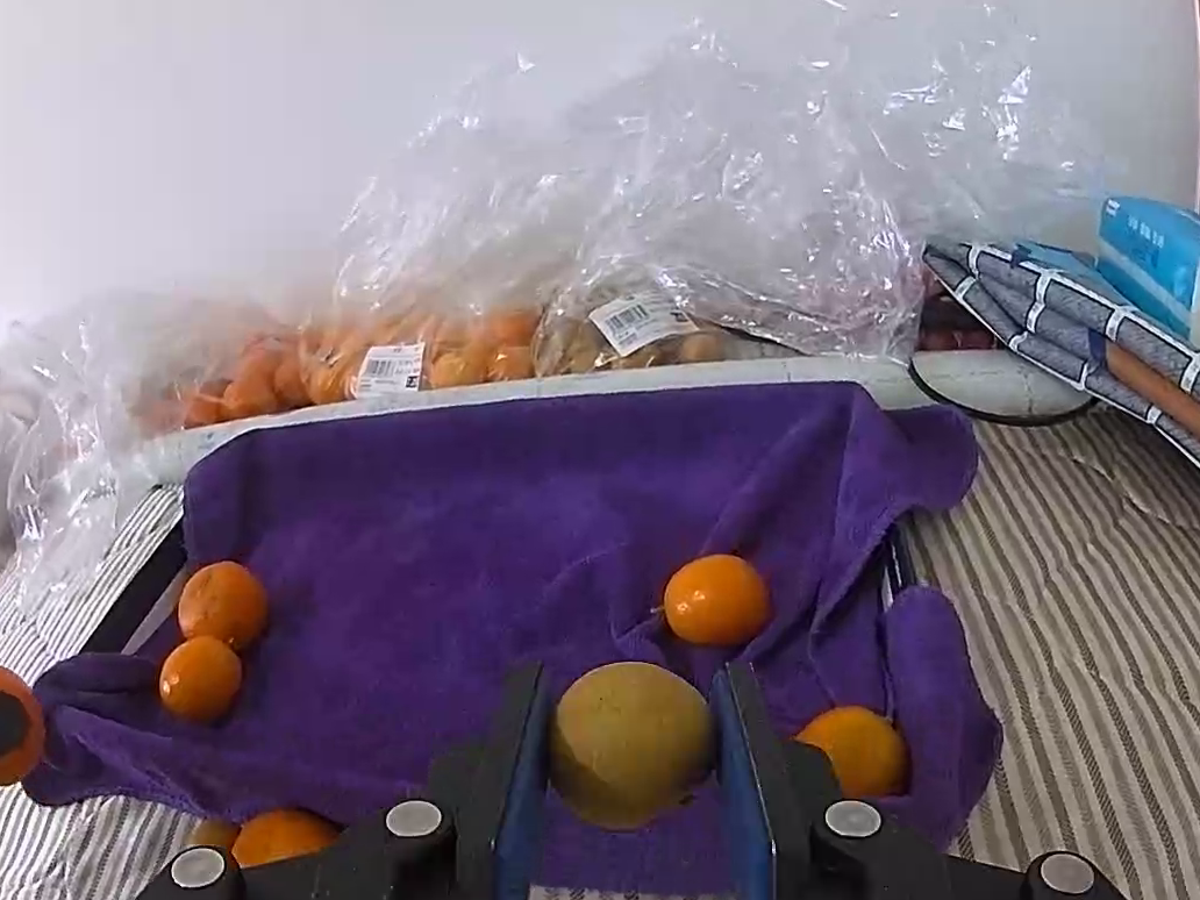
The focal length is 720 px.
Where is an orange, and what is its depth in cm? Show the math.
Pixel: (719, 599)
Edges: (663, 600), (770, 600)
Apparent size = 770 - 663 = 107 px
Actual size ≈ 3.5 cm
Distance = focal length × actual size / apparent size = 720 × 3.5 / 107 = 23.6 cm
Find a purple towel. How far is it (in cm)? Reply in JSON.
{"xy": [421, 551], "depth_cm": 30.5}
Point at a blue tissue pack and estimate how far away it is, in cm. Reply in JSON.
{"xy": [1190, 273], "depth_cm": 26.7}
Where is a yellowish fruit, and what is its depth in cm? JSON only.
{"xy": [628, 735], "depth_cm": 10.3}
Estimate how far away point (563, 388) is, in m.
0.34
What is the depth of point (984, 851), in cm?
16.8
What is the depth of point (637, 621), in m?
0.25
